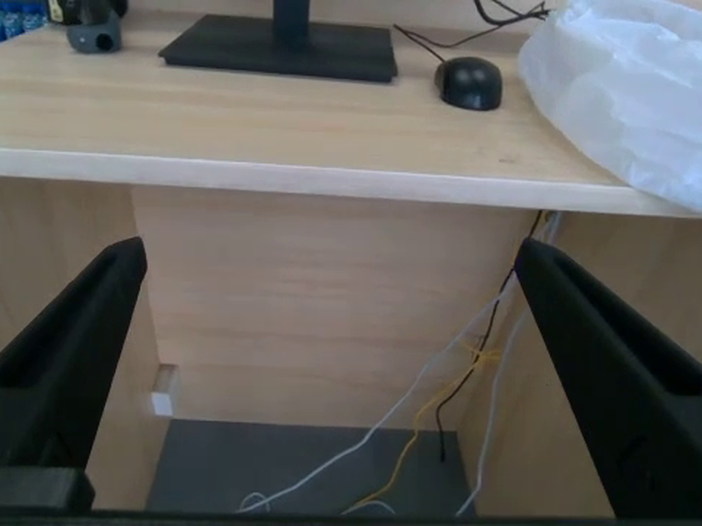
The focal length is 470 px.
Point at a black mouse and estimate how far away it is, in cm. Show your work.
Position in the image: (467, 75)
Endpoints: (436, 84), (502, 84)
Span in pixels = 502 − 436 = 66 px
True span ≈ 5.5 cm
Depth = focal length × true span ÷ span in pixels = 470 × 5.5 ÷ 66 = 39.2 cm
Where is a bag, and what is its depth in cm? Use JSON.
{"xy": [642, 70], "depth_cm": 28.0}
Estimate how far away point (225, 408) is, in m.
1.14
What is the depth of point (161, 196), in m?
0.81
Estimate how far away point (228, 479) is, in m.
1.05
